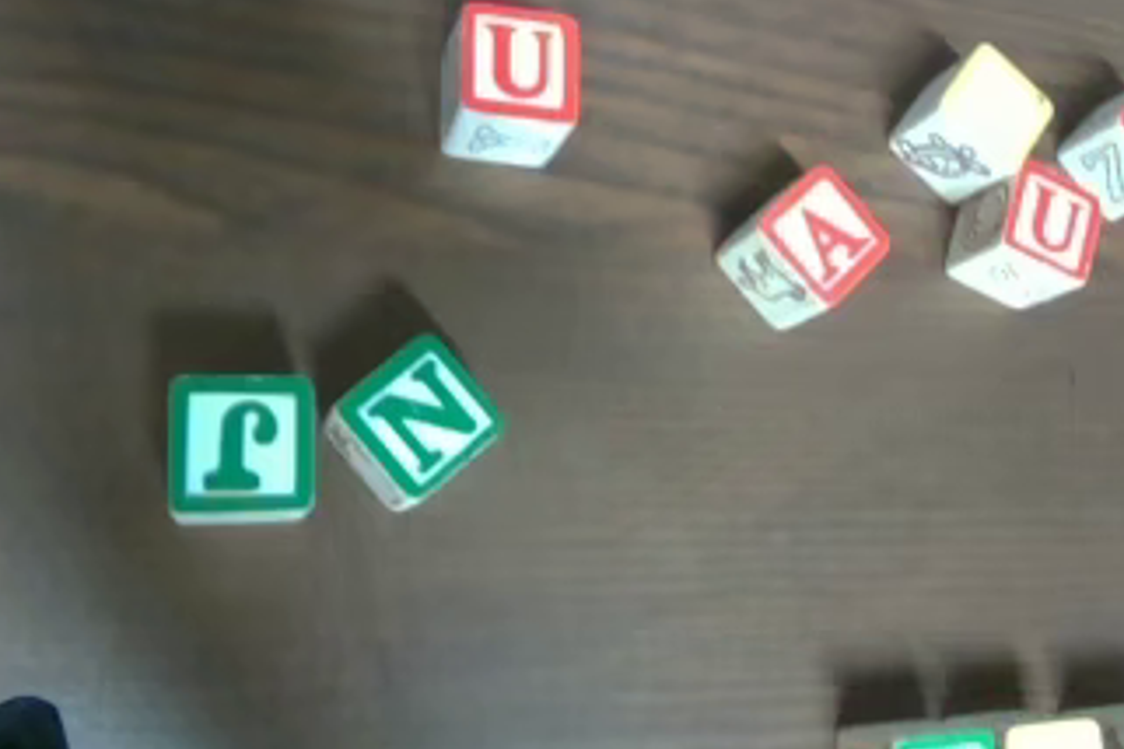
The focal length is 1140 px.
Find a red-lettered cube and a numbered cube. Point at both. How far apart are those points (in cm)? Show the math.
Red-lettered cube: pixel (512, 47), depth ≈ 28.6 cm
Numbered cube: pixel (239, 418), depth ≈ 24.7 cm
Gap in the image plane ≈ 10.7 cm
Depth gap = 28.6 - 24.7 = 3.9 cm
Distance = √(gap in the image plane² + depth gap²) = √(10.7² + 3.9²) = 11.4 cm
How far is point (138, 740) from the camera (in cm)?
25.5
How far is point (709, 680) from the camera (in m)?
0.301
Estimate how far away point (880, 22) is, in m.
0.363
